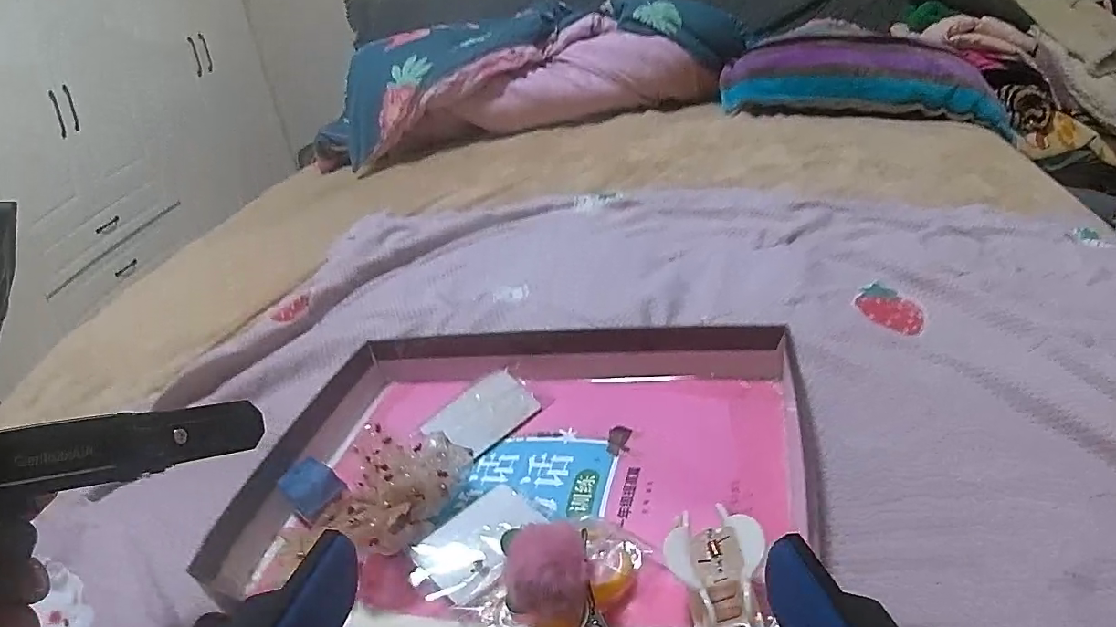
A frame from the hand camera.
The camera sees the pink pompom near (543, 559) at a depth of 20.4 cm.
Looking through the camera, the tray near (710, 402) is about 33.0 cm away.
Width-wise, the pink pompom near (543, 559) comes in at 3.2 cm.
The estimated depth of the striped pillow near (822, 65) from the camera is 87.6 cm.
